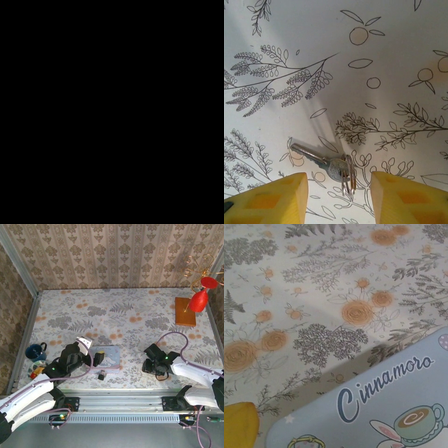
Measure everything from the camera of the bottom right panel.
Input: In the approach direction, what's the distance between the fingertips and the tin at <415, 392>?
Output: 6.2 cm
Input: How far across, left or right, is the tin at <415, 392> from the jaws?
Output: right 3.1 cm
